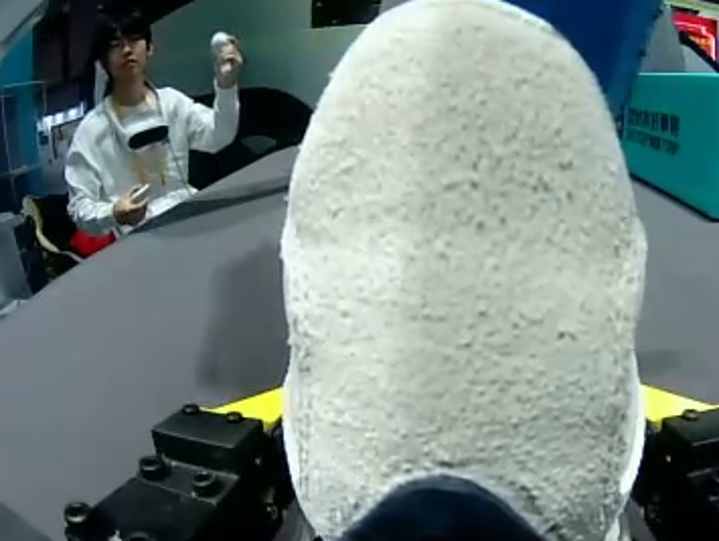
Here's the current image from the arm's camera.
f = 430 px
Query: Which is closer: the spot at 357,128, the spot at 323,13? Tell me briefly.
Result: Pretty sure it's the spot at 357,128.
Query: Give me the range from the camera to the spot at 286,41. Give it in inches. Tell me briefly.
Result: 91.9 inches or so.
Query: camera to the spot at 418,280 distance pls
Give it in inches. Tell me briefly.
Result: It's 2.4 inches away.
Query: From the camera's point of view, is the spot at 357,142 more than 1 inch away? (yes/no)
Result: yes
Query: How far is the spot at 357,128 away from the spot at 321,225, in inches? Tell me briefly.
Result: 0.6 inches
Query: Distance between the spot at 323,189 and the spot at 418,280 please
Give it in inches. Tell me briefly.
Result: roughly 0.8 inches
Query: Quick one: depth of the spot at 321,225, in inches? Tell me briefly.
Result: Looks like 2.7 inches.
